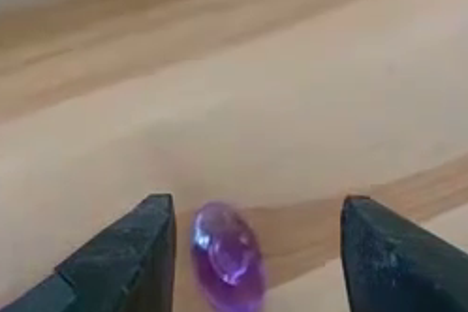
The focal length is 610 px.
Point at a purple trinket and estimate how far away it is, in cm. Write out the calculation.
Position in the image: (228, 260)
Edges: (194, 272), (260, 252)
Apparent size = √((260 - 194)² + (272 - 252)²) = 69 px
True size ≈ 1.5 cm
Depth = focal length × true size / apparent size = 610 × 1.5 / 69 = 13.3 cm
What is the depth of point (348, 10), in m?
0.163
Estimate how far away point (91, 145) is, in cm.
14.0
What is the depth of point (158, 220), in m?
0.092
